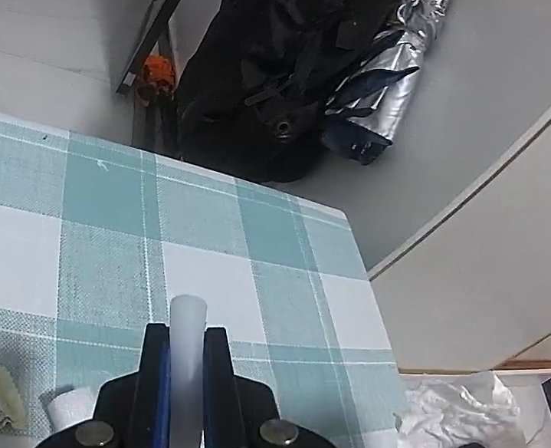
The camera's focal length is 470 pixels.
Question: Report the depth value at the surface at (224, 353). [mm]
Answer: 106 mm

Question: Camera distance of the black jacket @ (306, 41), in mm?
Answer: 487 mm

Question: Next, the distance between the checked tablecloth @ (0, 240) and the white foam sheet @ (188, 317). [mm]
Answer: 183 mm

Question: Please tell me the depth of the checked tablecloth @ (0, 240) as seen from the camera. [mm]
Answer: 239 mm

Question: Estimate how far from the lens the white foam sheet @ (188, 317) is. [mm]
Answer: 117 mm

